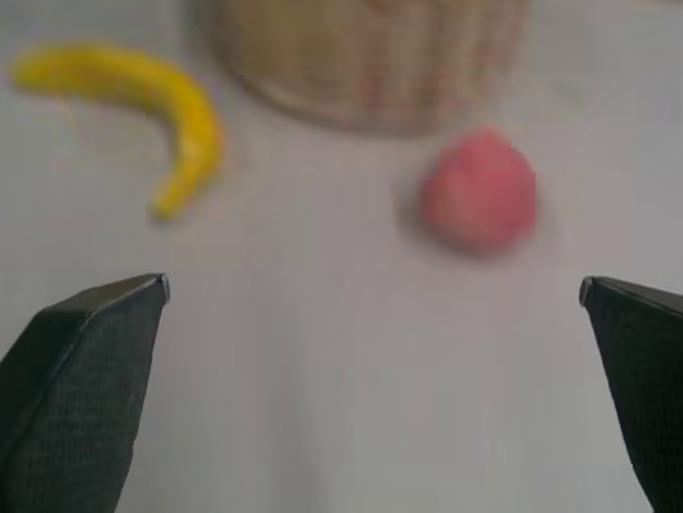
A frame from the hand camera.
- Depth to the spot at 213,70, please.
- 15.0 in
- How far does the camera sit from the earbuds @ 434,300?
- I can't spot any earbuds.
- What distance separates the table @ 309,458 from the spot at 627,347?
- 7.3 in
